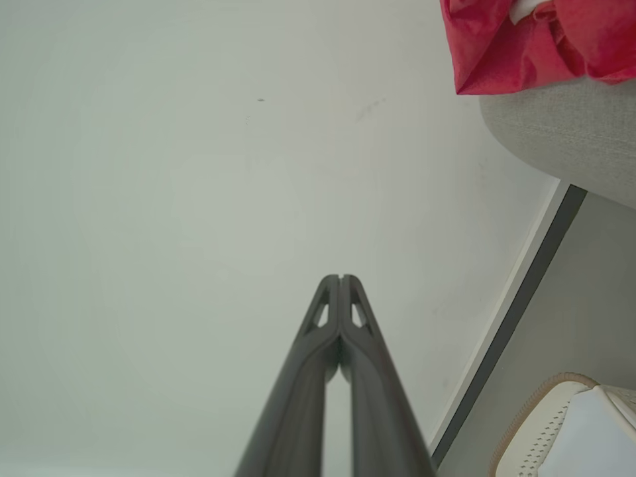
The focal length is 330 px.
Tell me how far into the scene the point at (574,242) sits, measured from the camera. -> about 57.0 centimetres
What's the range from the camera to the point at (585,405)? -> about 37.0 centimetres
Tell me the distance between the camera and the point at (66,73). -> about 50.3 centimetres
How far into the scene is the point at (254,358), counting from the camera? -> about 69.8 centimetres
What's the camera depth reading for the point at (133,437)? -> about 80.4 centimetres
